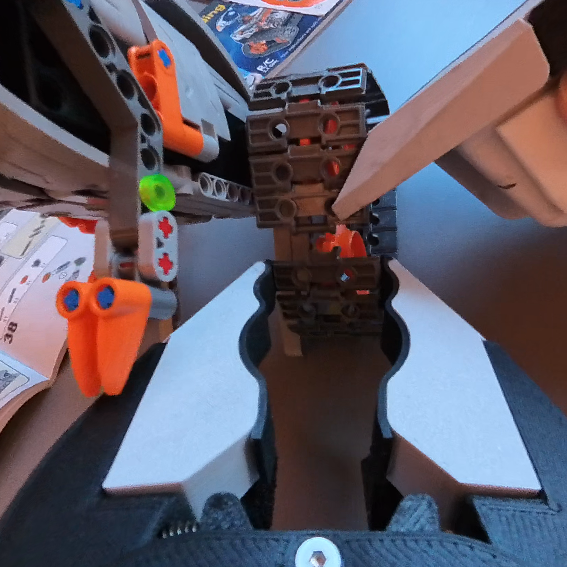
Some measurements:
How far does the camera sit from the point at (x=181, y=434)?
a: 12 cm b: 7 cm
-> b
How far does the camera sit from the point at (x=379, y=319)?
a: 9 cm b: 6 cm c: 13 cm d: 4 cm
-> c
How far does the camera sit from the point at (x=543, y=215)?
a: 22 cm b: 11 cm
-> b
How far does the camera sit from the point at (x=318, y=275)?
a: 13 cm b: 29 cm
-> a
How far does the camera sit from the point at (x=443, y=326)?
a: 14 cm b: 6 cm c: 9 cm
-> c
